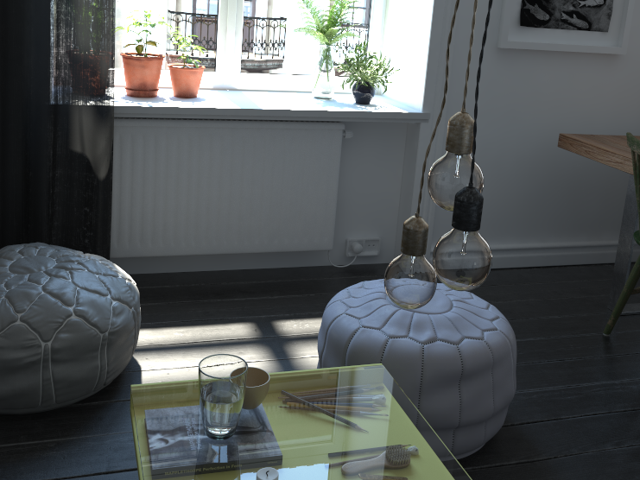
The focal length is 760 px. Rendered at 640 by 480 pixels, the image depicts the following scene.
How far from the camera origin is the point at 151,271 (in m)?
3.37

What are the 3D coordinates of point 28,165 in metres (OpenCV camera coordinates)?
(-1.08, -0.28, 2.81)

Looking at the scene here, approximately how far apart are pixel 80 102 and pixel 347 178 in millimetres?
1264

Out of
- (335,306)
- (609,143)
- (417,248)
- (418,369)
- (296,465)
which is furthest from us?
(296,465)

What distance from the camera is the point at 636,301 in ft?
11.5

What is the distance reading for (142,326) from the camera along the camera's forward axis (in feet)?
9.47

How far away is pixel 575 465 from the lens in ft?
7.50

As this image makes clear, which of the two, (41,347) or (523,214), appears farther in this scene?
(523,214)

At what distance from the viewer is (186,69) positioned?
316 cm

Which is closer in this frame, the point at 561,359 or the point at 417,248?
the point at 417,248

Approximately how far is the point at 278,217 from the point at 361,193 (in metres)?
0.44

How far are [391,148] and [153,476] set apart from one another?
8.69 m

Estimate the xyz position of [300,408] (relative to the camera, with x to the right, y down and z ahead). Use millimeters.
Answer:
(-266, 2228, 10490)

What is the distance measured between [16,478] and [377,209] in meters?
2.04

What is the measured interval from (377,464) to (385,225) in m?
6.96

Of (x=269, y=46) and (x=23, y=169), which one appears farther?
(x=269, y=46)

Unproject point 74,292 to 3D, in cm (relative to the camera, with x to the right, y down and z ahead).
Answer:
(-73, 15, 229)

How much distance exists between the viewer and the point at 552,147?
3662mm

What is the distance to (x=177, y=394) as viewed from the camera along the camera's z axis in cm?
1107

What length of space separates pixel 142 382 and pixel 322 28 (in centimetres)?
177

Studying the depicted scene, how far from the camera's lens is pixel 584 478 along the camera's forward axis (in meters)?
2.23

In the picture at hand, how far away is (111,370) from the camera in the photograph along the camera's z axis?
7.81 ft

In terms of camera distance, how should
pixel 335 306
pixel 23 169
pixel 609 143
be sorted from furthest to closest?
1. pixel 609 143
2. pixel 23 169
3. pixel 335 306
